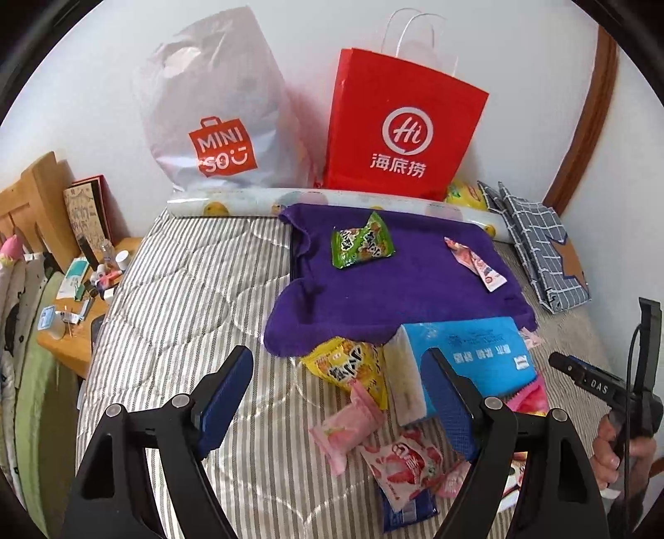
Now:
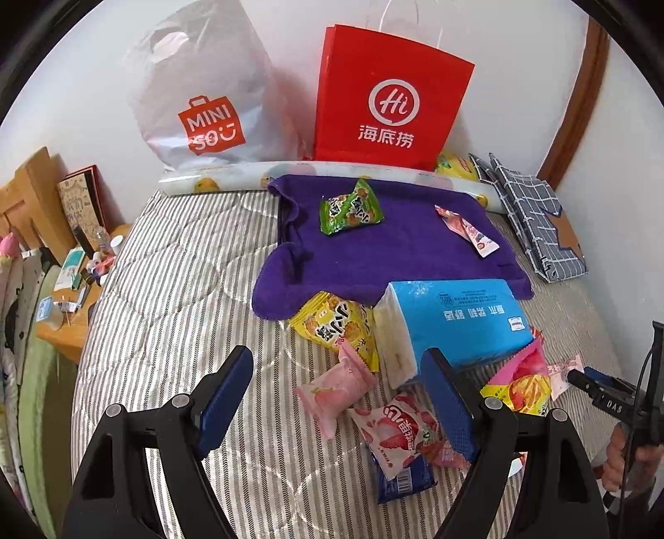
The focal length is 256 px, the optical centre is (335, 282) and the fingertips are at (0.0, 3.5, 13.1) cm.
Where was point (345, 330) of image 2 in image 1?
[357, 372]
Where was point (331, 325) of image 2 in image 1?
[344, 367]
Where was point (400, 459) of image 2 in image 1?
[406, 492]
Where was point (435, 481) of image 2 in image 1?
[438, 511]
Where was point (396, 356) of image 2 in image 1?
[406, 395]
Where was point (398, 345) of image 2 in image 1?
[407, 385]
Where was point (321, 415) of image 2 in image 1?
[333, 454]
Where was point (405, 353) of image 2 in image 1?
[414, 393]
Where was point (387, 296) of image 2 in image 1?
[398, 337]
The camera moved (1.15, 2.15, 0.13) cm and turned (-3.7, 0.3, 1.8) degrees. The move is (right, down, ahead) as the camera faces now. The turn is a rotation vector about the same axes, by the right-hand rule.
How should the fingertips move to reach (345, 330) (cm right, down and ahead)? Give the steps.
Match in image 1: (357, 372)
Lens distortion: too large to triangulate
Depth by eye ≈ 20.5 cm
Right of the camera = (x − centre x) × depth / focal length = (345 − 335) × 20.5 / 256 = 0.8 cm
Down from the camera = (y − centre y) × depth / focal length = (330 − 282) × 20.5 / 256 = 3.8 cm
Offset = (right, down, depth) − fingertips = (0.8, 3.8, 20.5) − (0.0, 3.5, 13.1) = (0.8, 0.3, 7.4) cm
Would closing now pinch that exact spot? no
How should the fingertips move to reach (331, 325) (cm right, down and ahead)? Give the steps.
Match in image 1: (344, 367)
Lens distortion: too large to triangulate
Depth by eye ≈ 20.4 cm
Right of the camera = (x − centre x) × depth / focal length = (331 − 335) × 20.4 / 256 = -0.3 cm
Down from the camera = (y − centre y) × depth / focal length = (325 − 282) × 20.4 / 256 = 3.4 cm
Offset = (right, down, depth) − fingertips = (-0.3, 3.4, 20.4) − (0.0, 3.5, 13.1) = (-0.3, -0.1, 7.3) cm
Would closing now pinch that exact spot? no
